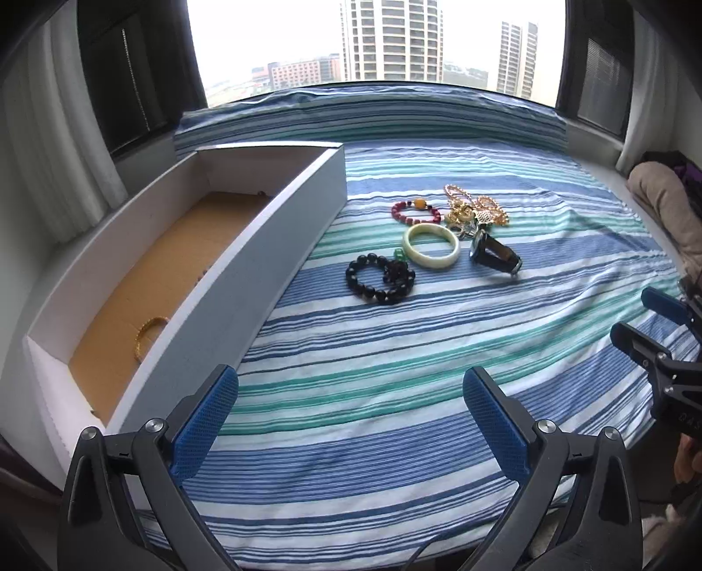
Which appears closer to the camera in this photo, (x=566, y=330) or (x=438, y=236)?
(x=566, y=330)

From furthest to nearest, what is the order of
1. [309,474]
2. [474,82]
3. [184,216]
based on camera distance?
[474,82] > [184,216] > [309,474]

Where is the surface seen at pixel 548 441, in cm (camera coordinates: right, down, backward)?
(5.9, 4.5, -5.4)

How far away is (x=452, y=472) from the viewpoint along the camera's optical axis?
17.9 centimetres

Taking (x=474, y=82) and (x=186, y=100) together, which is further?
(x=474, y=82)

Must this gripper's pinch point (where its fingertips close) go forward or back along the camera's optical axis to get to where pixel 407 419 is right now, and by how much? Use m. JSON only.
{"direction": "forward", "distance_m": 0.086}

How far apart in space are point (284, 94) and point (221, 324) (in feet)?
1.999

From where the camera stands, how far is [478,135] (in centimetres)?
61.1

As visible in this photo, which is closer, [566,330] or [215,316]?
[215,316]

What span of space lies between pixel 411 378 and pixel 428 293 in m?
0.105

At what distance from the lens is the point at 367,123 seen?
0.584 meters

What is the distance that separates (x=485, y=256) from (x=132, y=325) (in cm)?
48.4

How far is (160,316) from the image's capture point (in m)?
0.298

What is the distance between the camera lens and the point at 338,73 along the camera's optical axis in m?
0.610

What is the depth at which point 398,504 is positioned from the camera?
0.548ft

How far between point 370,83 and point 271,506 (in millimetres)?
890

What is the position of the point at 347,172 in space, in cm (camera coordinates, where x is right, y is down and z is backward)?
(-0.2, -23.0, -49.2)

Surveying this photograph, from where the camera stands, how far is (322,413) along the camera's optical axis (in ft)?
0.736

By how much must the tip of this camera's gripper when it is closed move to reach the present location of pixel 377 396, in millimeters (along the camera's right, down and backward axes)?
(26, 61, -102)

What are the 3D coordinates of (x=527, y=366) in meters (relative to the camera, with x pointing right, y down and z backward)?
(0.189, 0.080, -0.233)

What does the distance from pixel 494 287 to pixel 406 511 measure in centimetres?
26.4

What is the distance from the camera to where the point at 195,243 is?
38.5cm

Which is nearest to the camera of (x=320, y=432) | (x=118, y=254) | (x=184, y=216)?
(x=320, y=432)

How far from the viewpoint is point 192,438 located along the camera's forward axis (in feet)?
0.223

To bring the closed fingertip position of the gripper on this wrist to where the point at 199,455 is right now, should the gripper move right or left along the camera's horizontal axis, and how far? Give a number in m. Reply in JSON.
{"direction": "left", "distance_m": 0.051}

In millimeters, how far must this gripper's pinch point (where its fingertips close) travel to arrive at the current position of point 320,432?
124

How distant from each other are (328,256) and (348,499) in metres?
0.278
